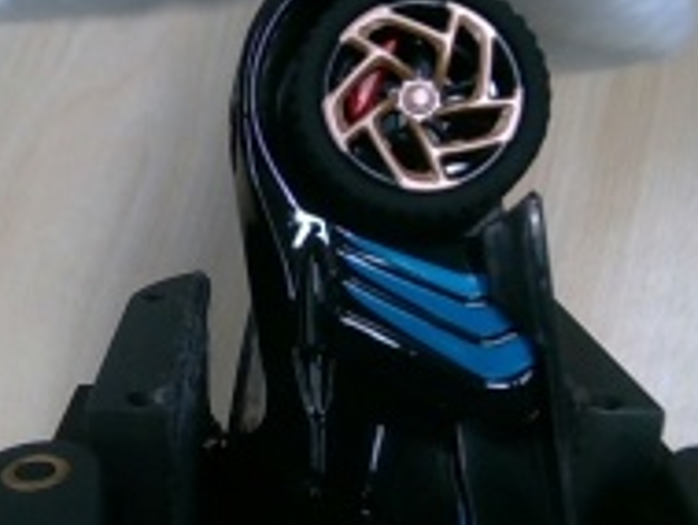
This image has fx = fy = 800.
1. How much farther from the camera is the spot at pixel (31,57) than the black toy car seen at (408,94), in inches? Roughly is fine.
Approx. 4 inches
